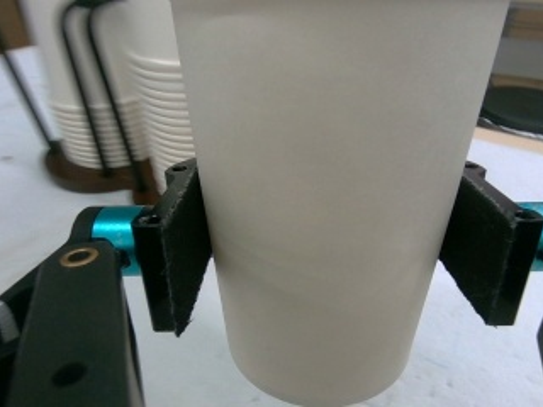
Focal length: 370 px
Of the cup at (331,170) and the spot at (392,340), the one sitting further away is the spot at (392,340).
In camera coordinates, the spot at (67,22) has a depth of 22.0 centimetres.
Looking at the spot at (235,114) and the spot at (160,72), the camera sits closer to the spot at (235,114).
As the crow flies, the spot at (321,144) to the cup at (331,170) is 0.5 centimetres.
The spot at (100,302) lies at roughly 5.8 centimetres from the camera.
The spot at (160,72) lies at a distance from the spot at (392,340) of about 16.9 centimetres.
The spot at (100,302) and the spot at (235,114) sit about 3.8 centimetres from each other.
